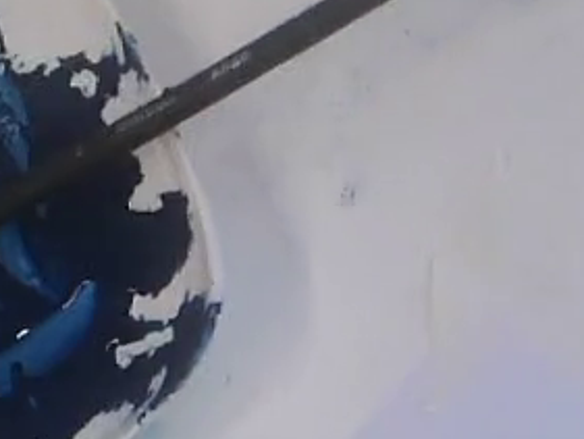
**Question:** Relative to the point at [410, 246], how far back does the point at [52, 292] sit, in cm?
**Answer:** 5.3

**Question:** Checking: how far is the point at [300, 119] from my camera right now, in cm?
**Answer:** 34.2

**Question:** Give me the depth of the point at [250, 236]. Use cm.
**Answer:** 34.1

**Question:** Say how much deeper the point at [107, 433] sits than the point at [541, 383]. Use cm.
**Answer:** 4.3

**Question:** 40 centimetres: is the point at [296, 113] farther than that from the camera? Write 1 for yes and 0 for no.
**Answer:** 0

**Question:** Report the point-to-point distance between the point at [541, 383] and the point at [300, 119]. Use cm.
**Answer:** 11.6

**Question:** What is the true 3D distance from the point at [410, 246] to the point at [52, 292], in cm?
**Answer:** 13.5

